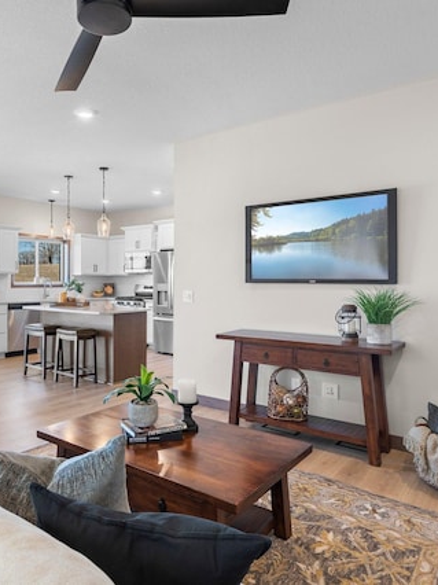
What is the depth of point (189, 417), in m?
2.29
